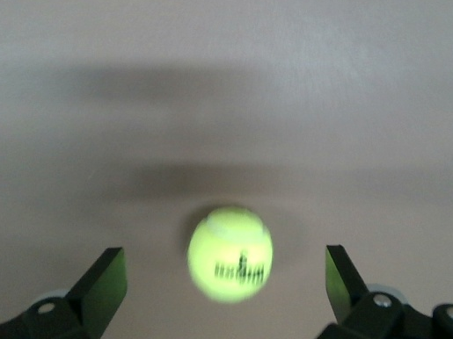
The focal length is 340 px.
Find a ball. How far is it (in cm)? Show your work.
Position in the image: (230, 255)
Edges: (230, 207), (230, 302)
Apparent size = 302 - 207 = 95 px
Actual size ≈ 7.3 cm
Depth = focal length * actual size / apparent size = 340 * 7.3 / 95 = 26.1 cm
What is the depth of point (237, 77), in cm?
29.0
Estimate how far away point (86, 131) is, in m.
0.294
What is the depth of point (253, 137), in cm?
29.9
